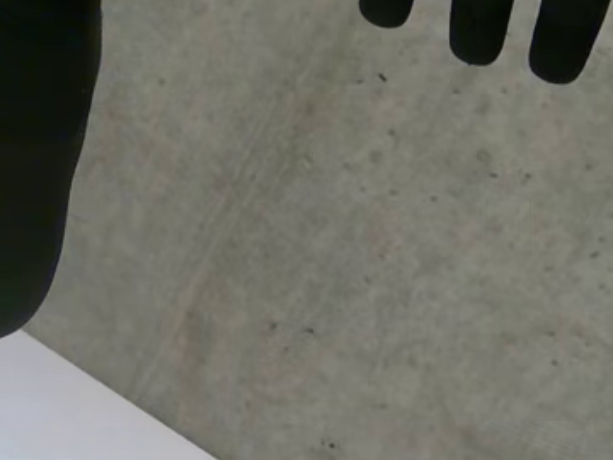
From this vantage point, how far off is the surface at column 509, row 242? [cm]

~62.9 cm

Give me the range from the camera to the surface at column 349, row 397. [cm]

~66.3 cm

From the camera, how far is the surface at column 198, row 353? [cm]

~71.3 cm

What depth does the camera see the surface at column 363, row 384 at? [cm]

~66.1 cm

